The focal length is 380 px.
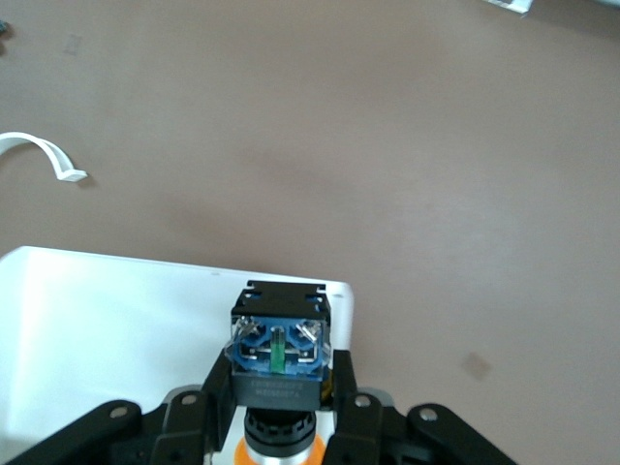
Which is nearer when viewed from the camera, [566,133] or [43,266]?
[43,266]

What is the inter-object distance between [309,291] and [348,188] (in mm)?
341

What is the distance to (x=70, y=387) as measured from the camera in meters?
0.30

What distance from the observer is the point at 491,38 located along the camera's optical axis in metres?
0.46

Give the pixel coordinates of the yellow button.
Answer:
(315,453)

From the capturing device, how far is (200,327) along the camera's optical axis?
0.28 m

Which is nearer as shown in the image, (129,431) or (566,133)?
(129,431)

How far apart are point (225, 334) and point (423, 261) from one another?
10.80 inches

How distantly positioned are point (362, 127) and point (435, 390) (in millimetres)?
337

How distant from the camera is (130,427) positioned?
10.5cm

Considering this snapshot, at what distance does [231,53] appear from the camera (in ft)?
1.65

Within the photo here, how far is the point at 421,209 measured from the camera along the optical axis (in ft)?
1.52

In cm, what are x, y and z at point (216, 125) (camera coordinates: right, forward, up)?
(-12.9, 50.2, 14.6)

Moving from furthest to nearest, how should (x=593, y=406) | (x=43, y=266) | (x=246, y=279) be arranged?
(x=593, y=406) → (x=43, y=266) → (x=246, y=279)

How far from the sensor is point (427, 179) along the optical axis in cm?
46.3

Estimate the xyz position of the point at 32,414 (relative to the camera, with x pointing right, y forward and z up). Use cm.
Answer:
(-22.6, 30.0, -14.6)

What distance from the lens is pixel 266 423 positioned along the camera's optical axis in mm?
139

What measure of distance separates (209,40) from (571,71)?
0.46 metres
